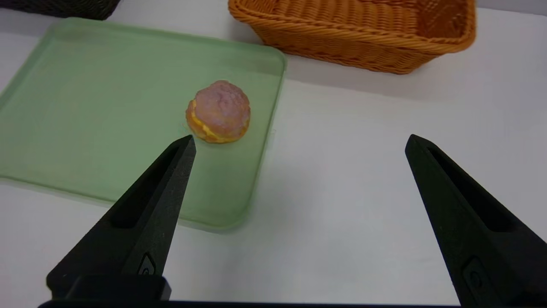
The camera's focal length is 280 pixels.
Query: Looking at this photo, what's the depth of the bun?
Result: 31.9 centimetres
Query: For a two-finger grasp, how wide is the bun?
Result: 7.9 centimetres
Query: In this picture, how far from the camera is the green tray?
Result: 38.3 centimetres
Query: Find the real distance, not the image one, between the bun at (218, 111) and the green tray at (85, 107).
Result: 21.1 centimetres
